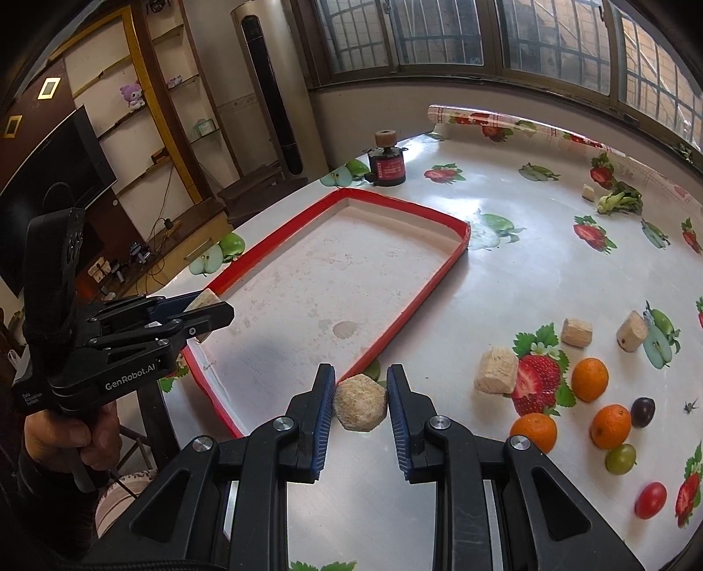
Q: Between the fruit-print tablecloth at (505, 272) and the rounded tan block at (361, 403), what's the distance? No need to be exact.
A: about 0.2 m
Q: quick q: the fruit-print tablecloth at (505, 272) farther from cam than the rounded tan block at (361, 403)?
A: yes
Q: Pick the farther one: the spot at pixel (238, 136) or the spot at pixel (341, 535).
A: the spot at pixel (238, 136)
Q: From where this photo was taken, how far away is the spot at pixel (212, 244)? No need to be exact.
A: about 1.6 m
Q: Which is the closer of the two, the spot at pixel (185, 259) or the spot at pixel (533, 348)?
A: the spot at pixel (533, 348)
